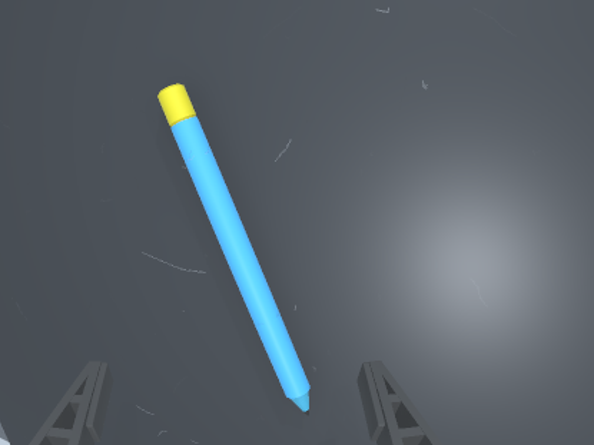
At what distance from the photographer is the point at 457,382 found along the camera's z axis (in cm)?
16.4

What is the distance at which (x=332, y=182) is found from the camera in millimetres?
156

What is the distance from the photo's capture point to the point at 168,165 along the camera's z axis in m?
0.164

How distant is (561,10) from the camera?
0.129 metres

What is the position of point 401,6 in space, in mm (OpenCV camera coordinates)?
(39, -77, 139)

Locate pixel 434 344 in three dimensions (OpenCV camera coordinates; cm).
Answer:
(5.6, 4.8, 16.2)

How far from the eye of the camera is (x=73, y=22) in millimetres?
157

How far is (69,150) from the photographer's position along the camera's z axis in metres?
0.170

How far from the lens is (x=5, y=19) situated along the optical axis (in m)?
0.161

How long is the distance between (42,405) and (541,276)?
0.267 metres

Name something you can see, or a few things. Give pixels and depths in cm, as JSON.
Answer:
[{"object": "pen", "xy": [235, 242], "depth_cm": 15.5}]

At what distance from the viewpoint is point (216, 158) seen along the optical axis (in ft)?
0.527

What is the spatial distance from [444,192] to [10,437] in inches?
11.84
